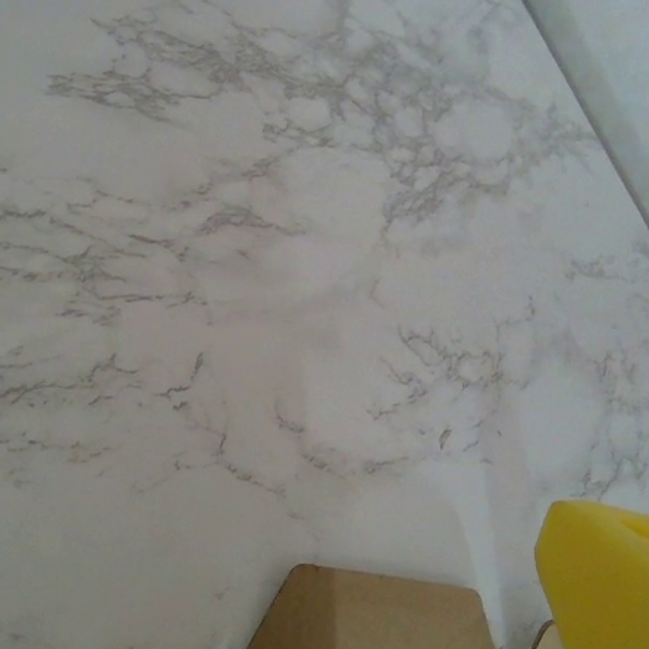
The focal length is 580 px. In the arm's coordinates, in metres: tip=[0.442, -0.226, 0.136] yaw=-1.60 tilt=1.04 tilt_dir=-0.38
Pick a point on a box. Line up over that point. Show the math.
Box: pixel (347, 637)
Going straight down, the gripper lands at: (59, 565)
Error right in the picture ≈ 0.119 m
Error up in the picture ≈ -0.023 m
Picture right, in the arm's axes = (cos(yaw), sin(yaw)) = (cos(-1.60), sin(-1.60)) = (-0.029, -1.000)
Picture up, in the arm's axes = (-sin(yaw), cos(yaw)) = (1.000, -0.029)
Move = error right × picture right + error up × picture up = 0.119 × (-0.029, -1.000) + (-0.023) × (1.000, -0.029) = (-0.026, -0.118) m
Target = tip + move = (0.442, -0.226) + (-0.026, -0.118) = (0.416, -0.344) m
Distance to move = √((-0.026)² + (-0.118)²) = 0.121 m
Lined up before moving (within 0.02 m)? 0.121 ≥ 0.02, so no
